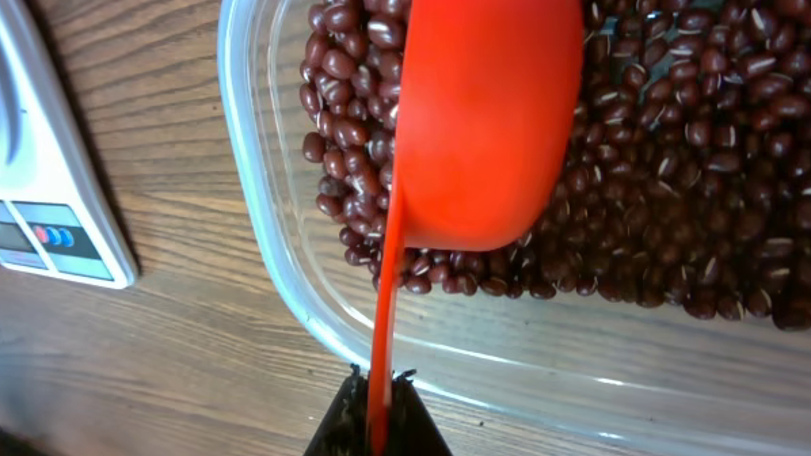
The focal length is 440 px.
Side of the bright orange plastic scoop at (x=492, y=56) with respect to the end effector: left or right?
right
What vertical correction in the tool frame aligns the tool tip with the bright orange plastic scoop at (x=492, y=56), in inches? Roughly is fine.
up by 3
how far ahead of the gripper tips is the scale at (x=31, y=200) along its axis
(in inches) Roughly is fine. Leave out the unit.
7
how far away is the bright orange plastic scoop at (x=492, y=56) from the camera in this shot
(in inches) Roughly is fine. Leave out the unit.
3
Which direction and how far sideways to align the fingertips with the scale at (x=31, y=200), in inches? Roughly is fine.
left by 9
